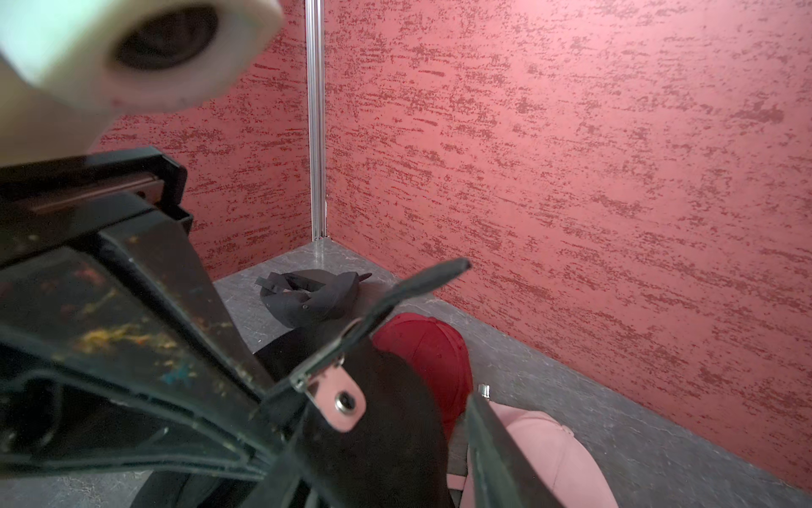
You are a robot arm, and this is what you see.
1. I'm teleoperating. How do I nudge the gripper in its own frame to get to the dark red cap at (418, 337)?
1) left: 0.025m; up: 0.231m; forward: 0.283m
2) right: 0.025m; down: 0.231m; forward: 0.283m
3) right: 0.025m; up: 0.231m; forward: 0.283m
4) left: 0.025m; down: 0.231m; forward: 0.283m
2)
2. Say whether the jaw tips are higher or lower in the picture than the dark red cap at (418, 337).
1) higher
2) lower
2)
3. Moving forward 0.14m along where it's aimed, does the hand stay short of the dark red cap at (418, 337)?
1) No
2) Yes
2)
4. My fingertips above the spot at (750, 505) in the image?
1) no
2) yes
2)
